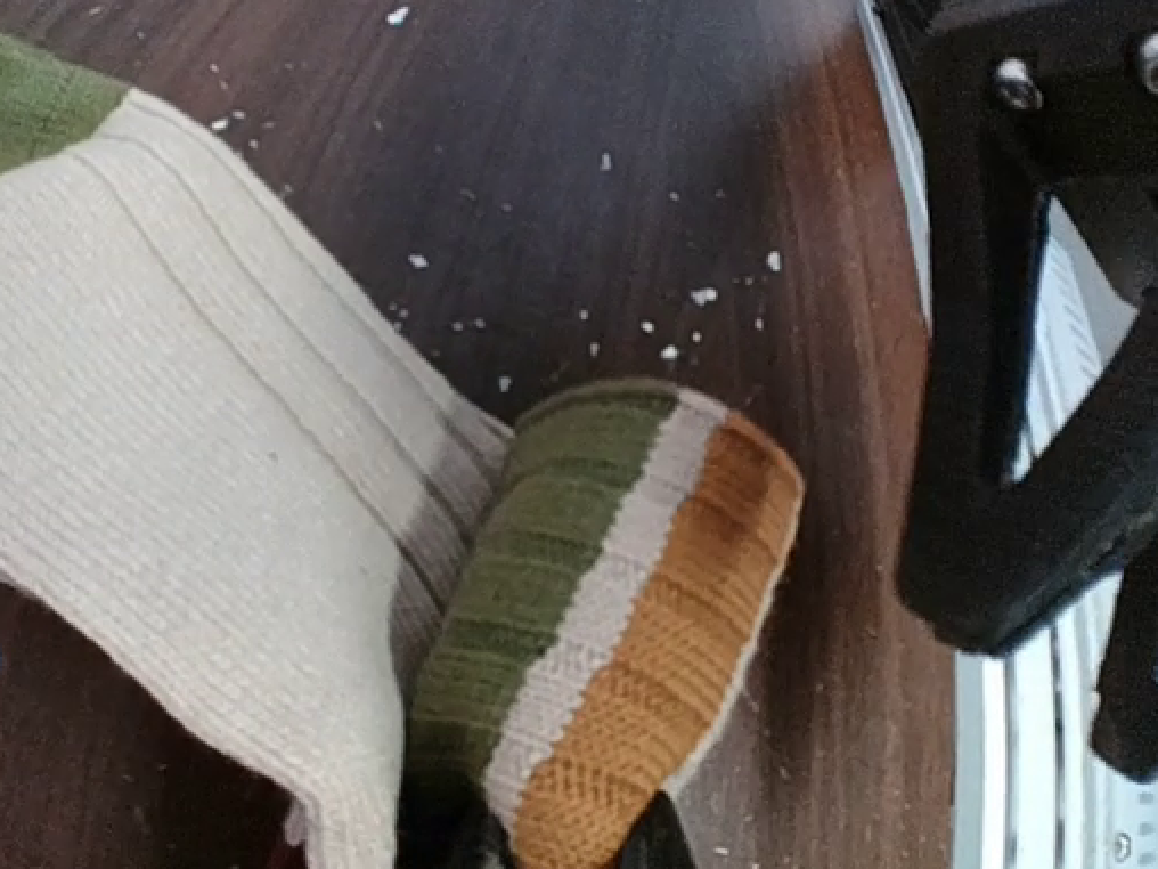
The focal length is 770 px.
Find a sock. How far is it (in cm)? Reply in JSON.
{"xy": [582, 671], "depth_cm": 8.4}
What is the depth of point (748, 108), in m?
0.224
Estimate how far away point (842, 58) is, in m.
0.283
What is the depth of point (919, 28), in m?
0.329
